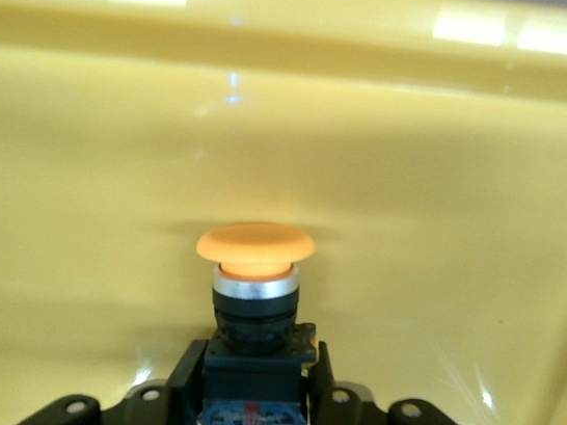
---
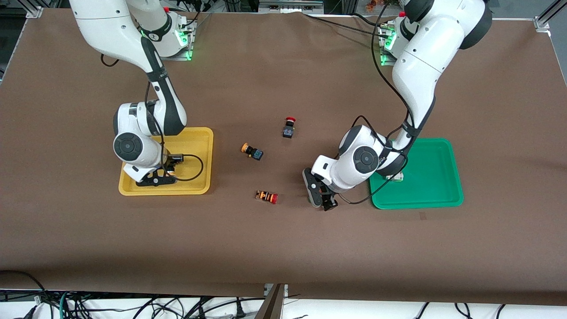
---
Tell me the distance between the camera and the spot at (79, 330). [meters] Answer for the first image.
0.166 m
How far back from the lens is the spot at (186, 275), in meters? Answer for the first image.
0.162 m
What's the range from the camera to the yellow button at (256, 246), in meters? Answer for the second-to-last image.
0.132 m
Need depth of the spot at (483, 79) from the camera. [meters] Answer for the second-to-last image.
0.143 m
